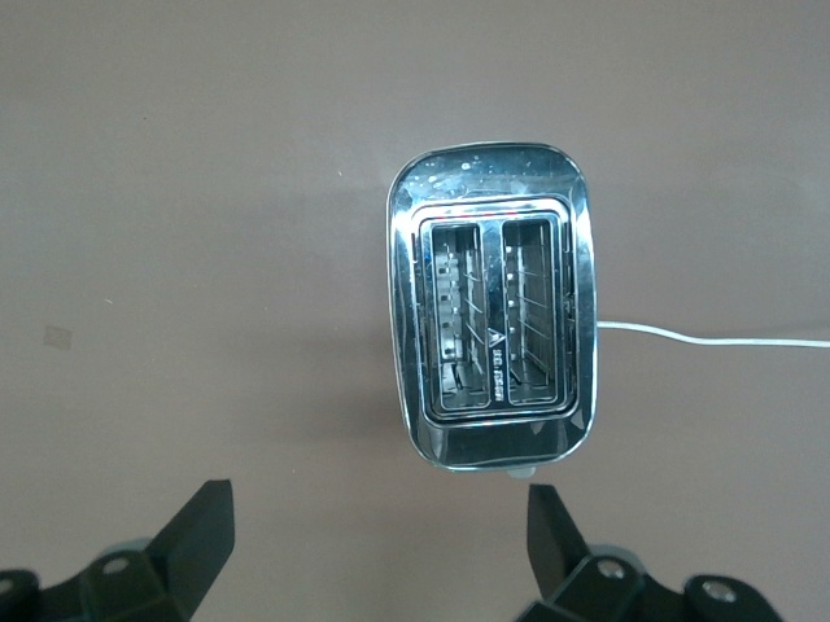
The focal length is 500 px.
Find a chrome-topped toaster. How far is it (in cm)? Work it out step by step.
Location: (493, 305)
Edge pixels: (482, 144), (504, 467)
Span in the image = sqrt((504 - 482)^2 + (467 - 144)^2) = 324 px
Physical span: about 24.9 cm
Distance = focal length * physical span / span in the image = 500 * 24.9 / 324 = 38.4 cm
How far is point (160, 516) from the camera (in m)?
0.584
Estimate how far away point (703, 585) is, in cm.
9.9
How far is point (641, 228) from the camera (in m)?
0.553
